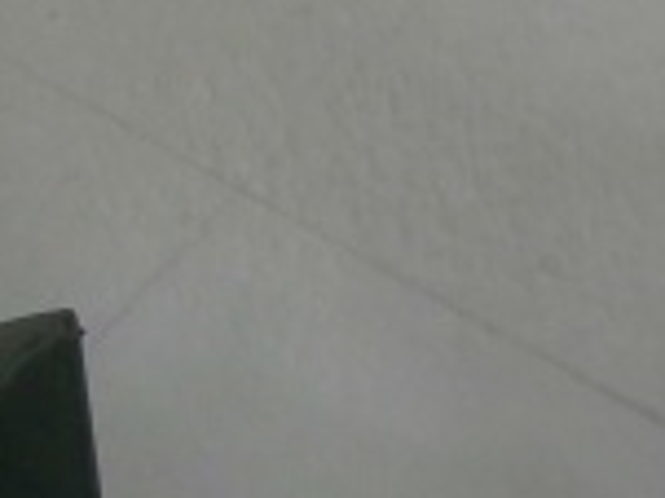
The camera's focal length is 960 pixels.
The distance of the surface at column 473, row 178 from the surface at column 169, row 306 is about 58 millimeters.
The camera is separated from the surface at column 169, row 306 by 170 millimeters.
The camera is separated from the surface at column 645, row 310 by 152 millimeters.
